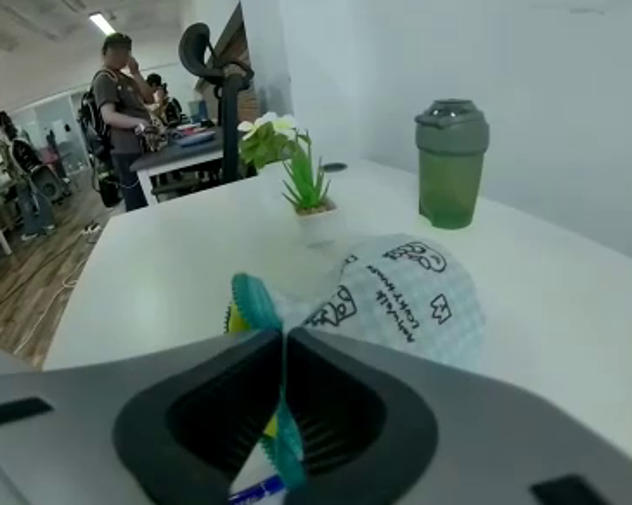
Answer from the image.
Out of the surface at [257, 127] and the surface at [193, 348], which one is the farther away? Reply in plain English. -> My answer is the surface at [257, 127].
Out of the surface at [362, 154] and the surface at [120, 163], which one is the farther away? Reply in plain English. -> My answer is the surface at [120, 163].
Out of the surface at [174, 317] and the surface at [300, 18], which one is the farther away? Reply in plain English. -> My answer is the surface at [300, 18].
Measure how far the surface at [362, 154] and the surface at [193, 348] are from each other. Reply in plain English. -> 758mm or so.
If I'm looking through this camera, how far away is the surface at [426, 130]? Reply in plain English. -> The camera is 268mm from the surface at [426, 130].
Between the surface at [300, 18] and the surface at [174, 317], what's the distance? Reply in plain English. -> Best guess: 722mm.
